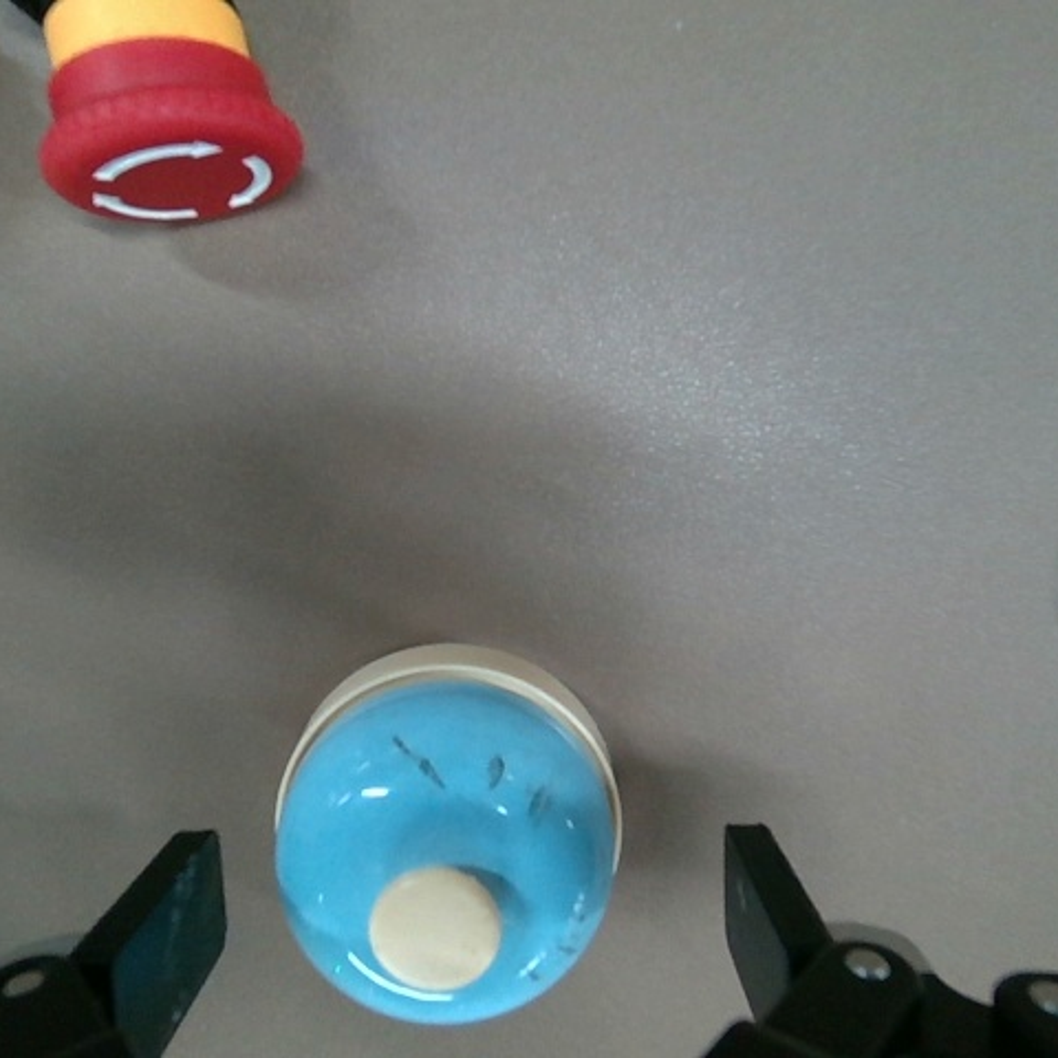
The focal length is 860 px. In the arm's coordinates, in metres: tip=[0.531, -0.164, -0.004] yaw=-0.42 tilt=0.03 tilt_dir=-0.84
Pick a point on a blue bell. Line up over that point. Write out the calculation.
Blue bell: pixel (448, 860)
Where the gripper would land: (473, 842)
Offset right in the picture ≈ -0.002 m
Offset up in the picture ≈ 0.015 m (measured parallel to the ground, though from here the point appears below the landing spot)
Picture right, in the arm's axes = (cos(yaw), sin(yaw)) = (cos(-0.42), sin(-0.42)) = (0.913, -0.408)
Picture up, in the arm's axes = (-sin(yaw), cos(yaw)) = (0.408, 0.913)
Move = offset right × picture right + offset up × picture up = -0.002 × (0.913, -0.408) + 0.015 × (0.408, 0.913) = (0.004, 0.015) m
Goal = tip + move = (0.531, -0.164) + (0.004, 0.015) = (0.535, -0.149) m
Distance to move = √(0.004² + 0.015²) = 0.016 m
Lined up to begin with (within 0.02 m)? 0.016 < 0.02, so yes
